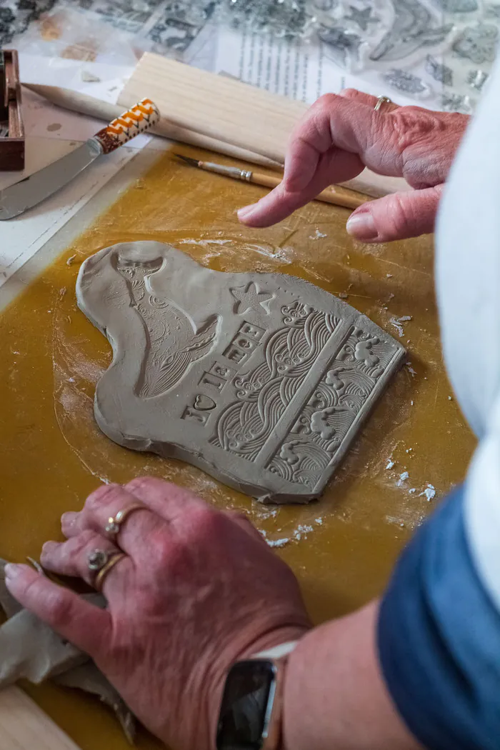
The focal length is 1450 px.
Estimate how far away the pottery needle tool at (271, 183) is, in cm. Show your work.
Edge pixels: (174, 154), (364, 203)
Real span across the line of sight: about 11.2 cm
Span in pixels = sqrt((364 - 174)^2 + (203 - 154)^2) = 196 px
Distance = focal length * real span / span in pixels = 1450 * 11.2 / 196 = 82.9 cm
